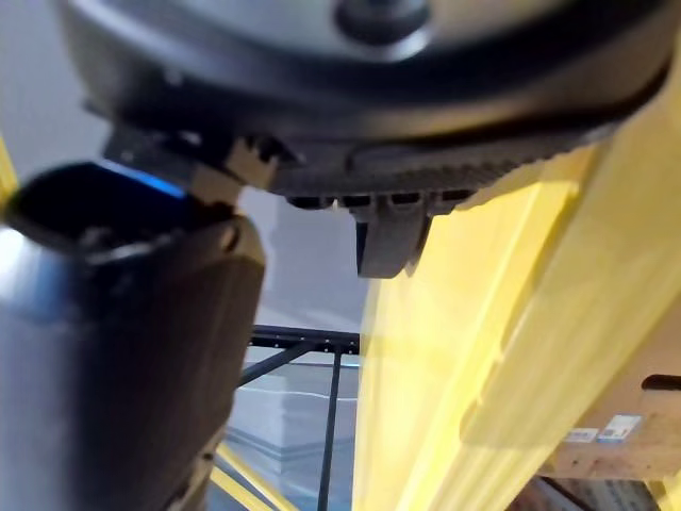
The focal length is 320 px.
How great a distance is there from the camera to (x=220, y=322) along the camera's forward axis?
0.062 meters

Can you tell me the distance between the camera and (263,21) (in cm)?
4.2

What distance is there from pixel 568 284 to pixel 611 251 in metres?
0.014

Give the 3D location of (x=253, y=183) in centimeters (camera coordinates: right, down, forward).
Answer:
(-1.8, -1.5, 6.3)

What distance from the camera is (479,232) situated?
4.69 inches

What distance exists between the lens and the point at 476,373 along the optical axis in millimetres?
115

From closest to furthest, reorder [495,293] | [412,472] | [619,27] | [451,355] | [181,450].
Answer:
1. [619,27]
2. [181,450]
3. [495,293]
4. [451,355]
5. [412,472]

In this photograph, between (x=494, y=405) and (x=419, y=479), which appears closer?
(x=494, y=405)

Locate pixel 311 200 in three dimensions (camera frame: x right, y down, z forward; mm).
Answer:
(-10, -16, 84)

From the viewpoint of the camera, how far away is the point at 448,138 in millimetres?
55

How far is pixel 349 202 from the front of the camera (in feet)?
0.296

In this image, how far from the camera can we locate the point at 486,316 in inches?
4.20

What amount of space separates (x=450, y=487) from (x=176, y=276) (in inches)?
6.01

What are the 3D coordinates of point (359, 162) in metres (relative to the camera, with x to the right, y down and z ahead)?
(0.002, -0.019, 0.060)

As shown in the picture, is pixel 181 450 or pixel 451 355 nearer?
pixel 181 450

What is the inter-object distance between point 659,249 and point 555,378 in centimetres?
5.3

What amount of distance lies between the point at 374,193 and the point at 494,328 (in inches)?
2.49

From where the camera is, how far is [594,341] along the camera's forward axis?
105 mm

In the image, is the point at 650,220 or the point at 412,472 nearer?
the point at 650,220

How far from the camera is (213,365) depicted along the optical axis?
0.065 m

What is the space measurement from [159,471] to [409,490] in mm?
171

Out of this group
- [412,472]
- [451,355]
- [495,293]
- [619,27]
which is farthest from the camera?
[412,472]

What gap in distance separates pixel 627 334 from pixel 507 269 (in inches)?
1.92
